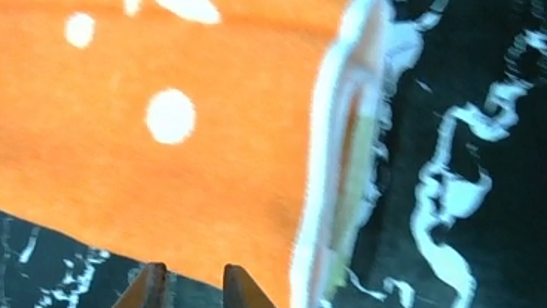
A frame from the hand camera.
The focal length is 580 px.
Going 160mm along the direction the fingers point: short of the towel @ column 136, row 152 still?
no
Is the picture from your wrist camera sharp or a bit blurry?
A bit blurry
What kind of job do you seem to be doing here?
Folding or handling a cloth
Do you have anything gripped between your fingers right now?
No, your fingers look open with nothing clearly gripped between them.
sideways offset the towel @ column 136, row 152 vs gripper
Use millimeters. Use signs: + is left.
+28
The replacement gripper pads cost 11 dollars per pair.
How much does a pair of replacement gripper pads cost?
11 dollars
